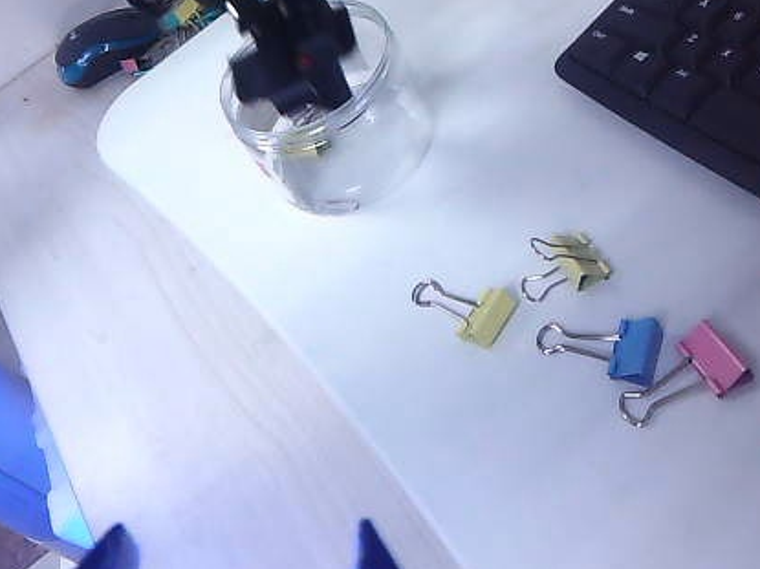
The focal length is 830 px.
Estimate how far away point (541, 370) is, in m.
0.354
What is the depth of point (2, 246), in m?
0.653
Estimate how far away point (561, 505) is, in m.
0.319
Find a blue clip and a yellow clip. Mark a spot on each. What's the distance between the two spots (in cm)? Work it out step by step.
Blue clip: pixel (636, 341), depth ≈ 33.6 cm
Yellow clip: pixel (486, 321), depth ≈ 37.1 cm
Gap across the image ≈ 5.4 cm
Depth gap = 37.1 - 33.6 = 3.5 cm
Straight-line distance = sqrt(gap across the image^2 + depth gap^2) = sqrt(5.4^2 + 3.5^2) = 6.4 cm
